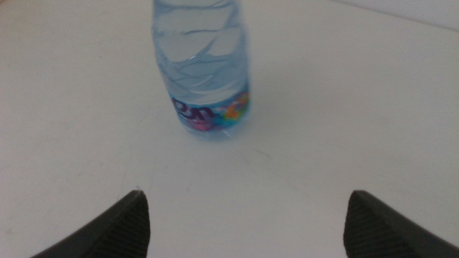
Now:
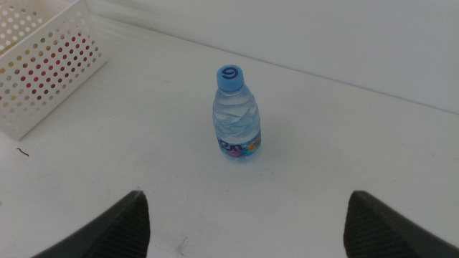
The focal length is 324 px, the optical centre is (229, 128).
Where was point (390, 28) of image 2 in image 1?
out of view
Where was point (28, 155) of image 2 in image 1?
out of view
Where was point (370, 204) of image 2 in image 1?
on the gripper
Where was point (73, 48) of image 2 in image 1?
out of view
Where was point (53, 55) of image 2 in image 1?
out of view
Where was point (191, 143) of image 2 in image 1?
[134, 109]
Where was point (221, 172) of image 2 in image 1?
[181, 156]
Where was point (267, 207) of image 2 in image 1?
[258, 219]
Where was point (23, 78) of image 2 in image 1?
out of view
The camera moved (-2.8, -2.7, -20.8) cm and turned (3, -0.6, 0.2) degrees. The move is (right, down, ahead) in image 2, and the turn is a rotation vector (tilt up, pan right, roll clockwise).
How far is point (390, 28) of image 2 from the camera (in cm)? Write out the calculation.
In image 1: out of view, so can't triangulate
Depth by eye ~ 47.9 cm
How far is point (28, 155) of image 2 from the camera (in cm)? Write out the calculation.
In image 1: out of view, so can't triangulate
Depth by eye ~ 54.3 cm
